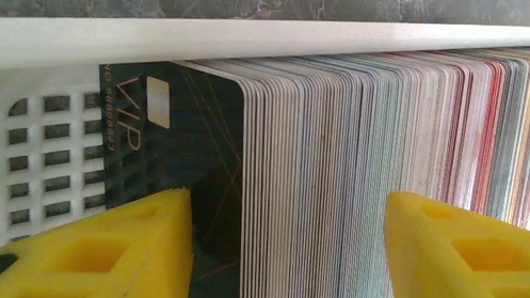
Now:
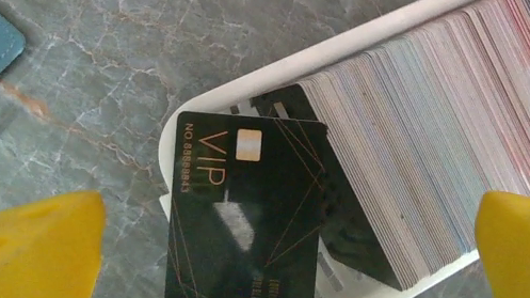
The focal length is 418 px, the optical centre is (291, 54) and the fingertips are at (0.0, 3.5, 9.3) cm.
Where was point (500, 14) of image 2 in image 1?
[485, 88]
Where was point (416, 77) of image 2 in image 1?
[386, 129]
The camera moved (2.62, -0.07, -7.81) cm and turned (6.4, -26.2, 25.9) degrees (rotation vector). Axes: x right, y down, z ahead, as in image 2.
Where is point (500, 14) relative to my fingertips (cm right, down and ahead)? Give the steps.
In image 1: (485, 88)
Lens distortion: small
Corrected for the turn = (485, 88) rotated by (-6.4, 26.2, -25.9) degrees = (808, -24)
Parallax in x = 808 - 500 = 308 px
Pixels from centre = 808 - 291 = 517 px
Depth = (focal length * move right - pixels from centre * move ahead) / parallax = (418 * 2.62 - 517 * (-7.81)) / 308 = (1095.16 - (-4037.77)) / 308 = 5132.93 / 308 = 16.7 cm
Right of the camera = (x - centre x) * depth / focal length = (500 - 291) * 16.7 / 418 = 8.3 cm
Down from the camera = (y - centre y) * depth / focal length = (14 - 54) * 16.7 / 418 = -1.6 cm
Offset = (right, down, depth) - fingertips = (8.3, -1.6, 16.7) - (0.0, 3.5, 9.3) = (8.3, -5.1, 7.4) cm
Between the fingers? no
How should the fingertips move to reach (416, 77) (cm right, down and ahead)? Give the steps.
In image 1: (386, 129)
Lens distortion: small
Corrected for the turn = (386, 129) rotated by (-6.4, 26.2, -25.9) degrees = (675, 89)
Parallax in x = 675 - 416 = 259 px
Pixels from centre = 675 - 291 = 384 px
Depth = (focal length * move right - pixels from centre * move ahead) / parallax = (418 * 2.62 - 384 * (-7.81)) / 259 = (1095.16 - (-2999.04)) / 259 = 4094.2 / 259 = 15.8 cm
Right of the camera = (x - centre x) * depth / focal length = (416 - 291) * 15.8 / 418 = 4.7 cm
Down from the camera = (y - centre y) * depth / focal length = (77 - 54) * 15.8 / 418 = 0.9 cm
Offset = (right, down, depth) - fingertips = (4.7, 0.9, 15.8) - (0.0, 3.5, 9.3) = (4.7, -2.6, 6.5) cm
Between the fingers? no
